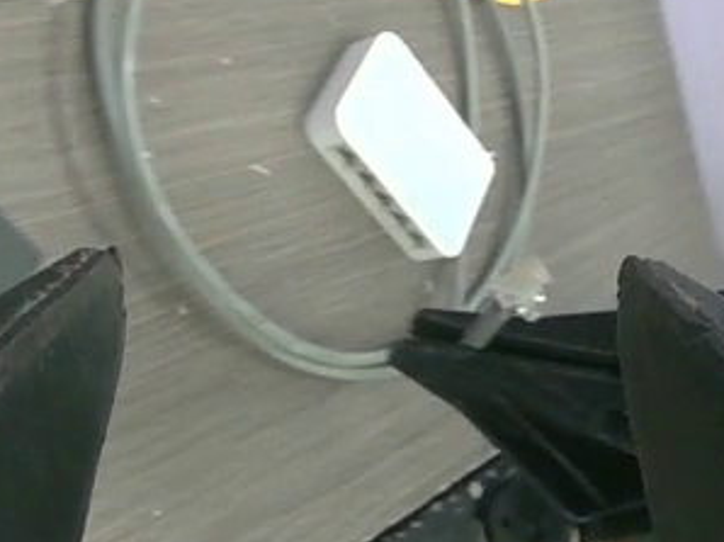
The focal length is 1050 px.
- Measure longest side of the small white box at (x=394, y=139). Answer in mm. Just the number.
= 109
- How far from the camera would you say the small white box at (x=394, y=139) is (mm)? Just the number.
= 506
